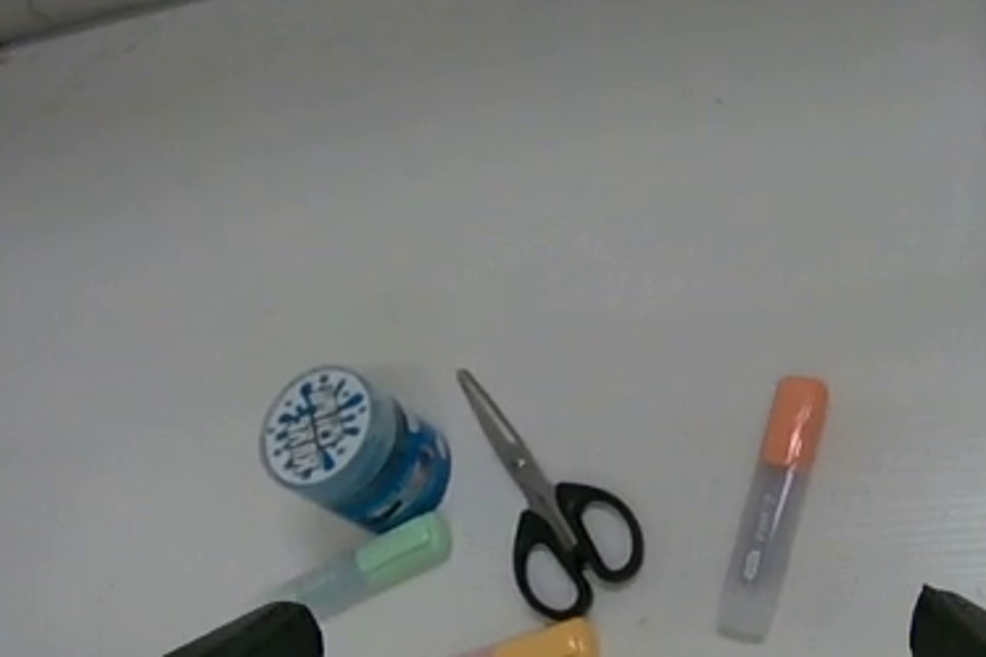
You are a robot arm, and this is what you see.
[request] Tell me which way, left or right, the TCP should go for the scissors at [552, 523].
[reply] left
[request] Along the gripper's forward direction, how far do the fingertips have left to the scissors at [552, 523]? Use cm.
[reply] around 22.5cm
